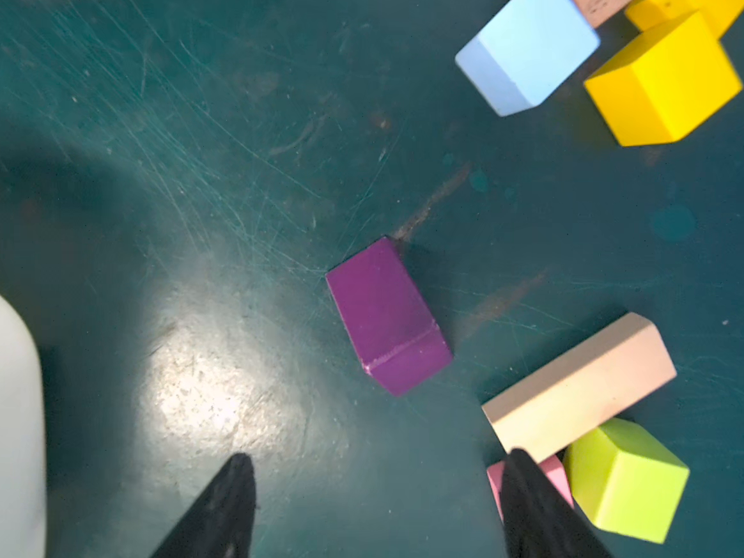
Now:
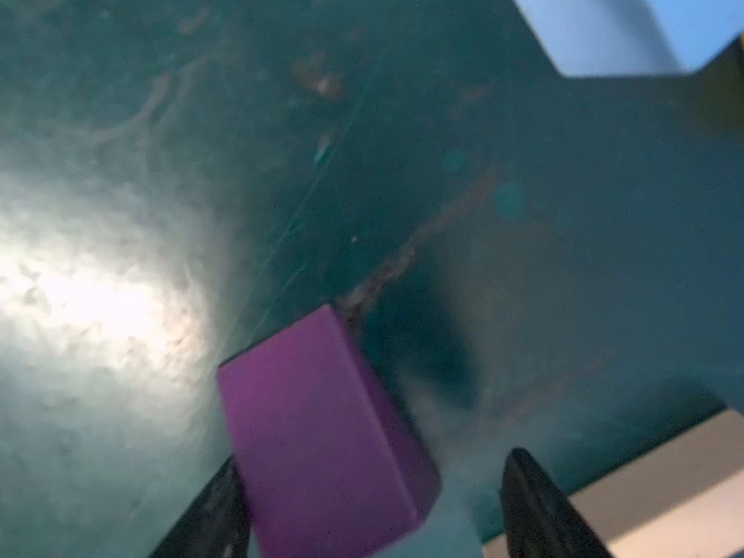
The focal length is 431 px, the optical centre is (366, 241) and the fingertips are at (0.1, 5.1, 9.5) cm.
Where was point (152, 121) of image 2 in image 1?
[303, 142]
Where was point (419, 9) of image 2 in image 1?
[427, 88]
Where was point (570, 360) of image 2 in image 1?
[524, 275]
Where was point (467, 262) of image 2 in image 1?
[459, 214]
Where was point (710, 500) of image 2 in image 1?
[616, 358]
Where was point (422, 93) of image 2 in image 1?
[430, 127]
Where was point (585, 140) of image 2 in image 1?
[516, 148]
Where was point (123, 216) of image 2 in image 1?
[286, 189]
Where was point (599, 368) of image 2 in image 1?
[542, 281]
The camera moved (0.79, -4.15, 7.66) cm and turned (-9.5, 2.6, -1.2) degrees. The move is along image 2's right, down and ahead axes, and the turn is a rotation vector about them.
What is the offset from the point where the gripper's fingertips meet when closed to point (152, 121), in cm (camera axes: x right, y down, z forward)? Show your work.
Same point in image 1: (303, 142)
Lens distortion: small
With the camera's turn undone = (303, 142) rotated by (9.5, -2.6, 1.2) degrees = (282, 60)
Parallax in x = 282 - 152 = 130 px
Pixels from centre = 282 - 366 = -84 px
Depth = (focal length × move right - pixels from centre × move ahead) / parallax = (431 × 0.79 - (-84) × 7.66) / 130 = (340.49 - (-643.44)) / 130 = 983.93 / 130 = 7.6 cm
Right of the camera = (x - centre x) × depth / focal length = (152 - 366) × 7.6 / 431 = -3.8 cm
Down from the camera = (y - centre y) × depth / focal length = (121 - 241) × 7.6 / 431 = -2.1 cm
From the fingertips = (right, down, depth) - fingertips = (-3.8, -2.1, 7.6) - (0.1, 5.1, 9.5) = (-3.9, -7.2, -1.9) cm
Between the fingers? no
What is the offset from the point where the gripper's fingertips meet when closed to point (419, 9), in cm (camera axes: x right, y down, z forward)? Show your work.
Same point in image 1: (427, 88)
Lens distortion: small
With the camera's turn undone = (427, 88) rotated by (9.5, -2.6, 1.2) degrees = (415, 4)
Parallax in y = 4 - 9 = -5 px, too small to triangulate
Depth by eye ≈ 7.6 cm
Right of the camera ≈ 0.9 cm
Down from the camera ≈ -3.8 cm
From the fingertips = (right, down, depth) - fingertips = (0.9, -3.8, 7.6) - (0.1, 5.1, 9.5) = (0.8, -8.9, -1.9) cm
Between the fingers? no
